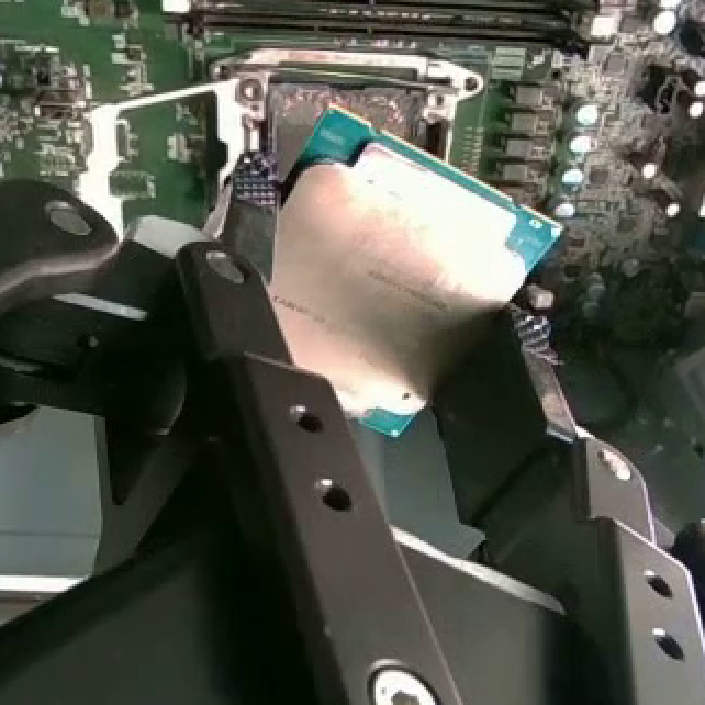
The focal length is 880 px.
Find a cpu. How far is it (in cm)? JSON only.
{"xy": [411, 273], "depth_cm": 14.4}
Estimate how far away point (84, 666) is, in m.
0.06
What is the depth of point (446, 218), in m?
0.14
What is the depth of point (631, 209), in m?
0.36
